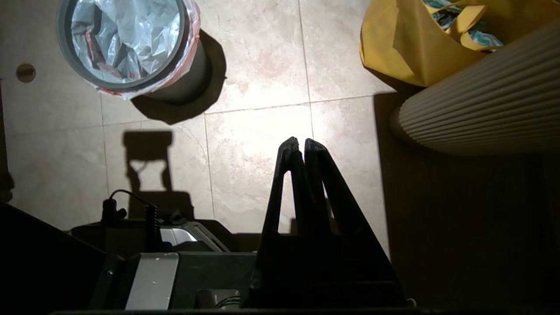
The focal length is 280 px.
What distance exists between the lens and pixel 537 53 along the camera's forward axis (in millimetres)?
316

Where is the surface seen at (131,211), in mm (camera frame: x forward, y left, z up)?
(796, 426, -149)

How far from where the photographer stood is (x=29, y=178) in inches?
31.96

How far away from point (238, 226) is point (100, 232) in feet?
1.100

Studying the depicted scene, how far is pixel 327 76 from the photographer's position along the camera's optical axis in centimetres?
79.7

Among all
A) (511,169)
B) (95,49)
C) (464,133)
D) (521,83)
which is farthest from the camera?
(511,169)

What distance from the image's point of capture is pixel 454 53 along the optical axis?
0.501 m

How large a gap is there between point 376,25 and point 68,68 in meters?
0.877

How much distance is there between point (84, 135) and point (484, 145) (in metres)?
0.980

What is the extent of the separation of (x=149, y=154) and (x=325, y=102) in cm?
51.9

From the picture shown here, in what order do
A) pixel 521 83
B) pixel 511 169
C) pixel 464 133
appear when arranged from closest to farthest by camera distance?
pixel 521 83 < pixel 464 133 < pixel 511 169

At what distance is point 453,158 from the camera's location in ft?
2.539

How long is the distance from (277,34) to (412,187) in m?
0.572

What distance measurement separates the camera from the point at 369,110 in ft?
2.587

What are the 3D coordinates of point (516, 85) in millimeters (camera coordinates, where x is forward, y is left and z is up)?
(347, -290, 91)

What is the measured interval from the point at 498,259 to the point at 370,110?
536mm

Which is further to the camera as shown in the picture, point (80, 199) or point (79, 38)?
point (80, 199)

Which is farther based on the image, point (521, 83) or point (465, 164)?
point (465, 164)

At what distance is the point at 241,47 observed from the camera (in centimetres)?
81.0

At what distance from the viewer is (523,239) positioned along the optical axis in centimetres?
76.5

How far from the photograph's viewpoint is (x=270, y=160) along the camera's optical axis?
0.793 m

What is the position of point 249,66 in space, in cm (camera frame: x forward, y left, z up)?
(80.6, 9.3, 26.2)

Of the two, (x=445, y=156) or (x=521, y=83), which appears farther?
(x=445, y=156)
